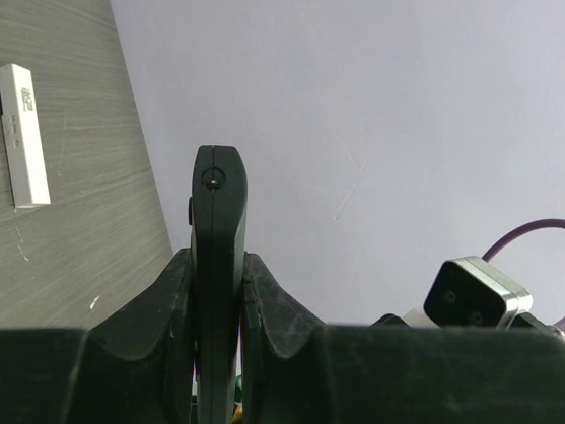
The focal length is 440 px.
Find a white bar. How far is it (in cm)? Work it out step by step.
Location: (27, 168)
Edges: (12, 64), (32, 206)
Size in the image = √((32 − 12)² + (206 − 64)²) = 143 px
Physical size ≈ 15.2 cm
Distance = focal length × physical size / size in the image = 440 × 15.2 / 143 = 46.8 cm
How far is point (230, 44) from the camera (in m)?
0.777
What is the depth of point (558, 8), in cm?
66.8
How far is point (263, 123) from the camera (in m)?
0.789
